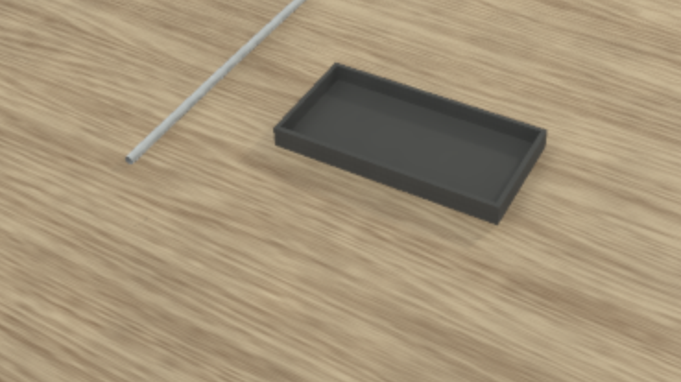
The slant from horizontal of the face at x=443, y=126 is 1°.
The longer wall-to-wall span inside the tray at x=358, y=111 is 13 cm.
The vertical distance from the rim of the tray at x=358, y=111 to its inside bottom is 1 cm.
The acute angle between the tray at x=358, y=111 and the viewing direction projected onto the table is 57°.
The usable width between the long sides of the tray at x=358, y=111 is 6 cm.
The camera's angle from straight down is 46°.
